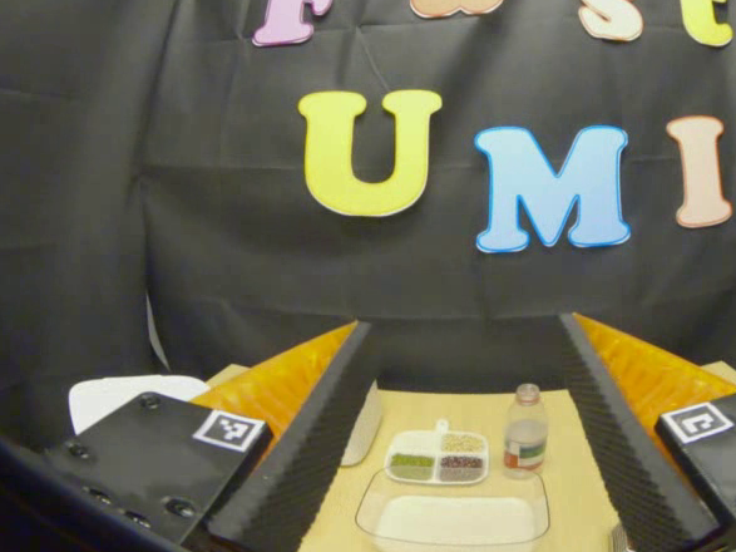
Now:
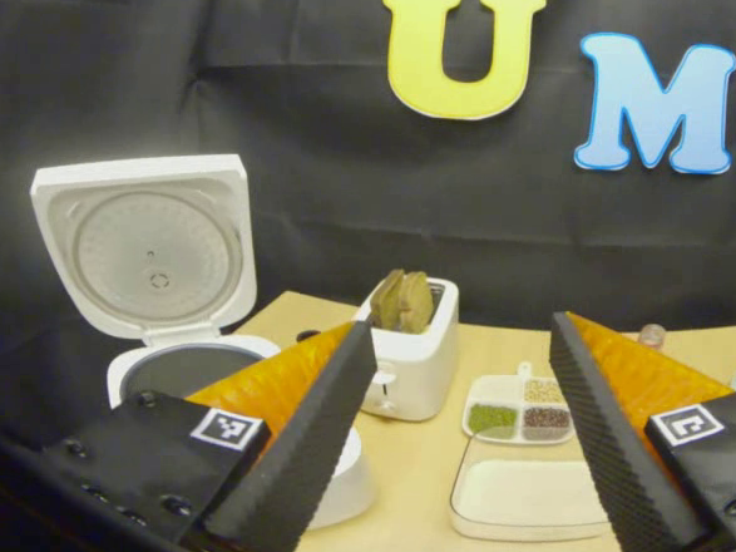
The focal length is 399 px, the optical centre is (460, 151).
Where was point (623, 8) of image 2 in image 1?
[515, 99]
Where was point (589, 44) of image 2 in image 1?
[483, 139]
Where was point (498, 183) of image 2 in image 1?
[410, 270]
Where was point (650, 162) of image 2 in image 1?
[549, 241]
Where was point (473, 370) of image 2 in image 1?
[395, 427]
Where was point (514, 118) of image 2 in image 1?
[420, 211]
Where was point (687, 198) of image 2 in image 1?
[592, 268]
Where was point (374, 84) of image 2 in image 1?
[294, 186]
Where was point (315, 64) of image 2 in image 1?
[242, 165]
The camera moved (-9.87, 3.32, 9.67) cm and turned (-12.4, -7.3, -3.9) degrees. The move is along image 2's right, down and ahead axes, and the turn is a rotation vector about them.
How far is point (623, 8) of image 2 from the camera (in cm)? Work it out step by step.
Same point in image 1: (515, 99)
Lens distortion: too large to triangulate
Depth by eye ≈ 79.2 cm
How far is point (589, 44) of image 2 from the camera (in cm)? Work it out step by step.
Same point in image 1: (483, 139)
Lens distortion: too large to triangulate
Depth by eye ≈ 81.4 cm
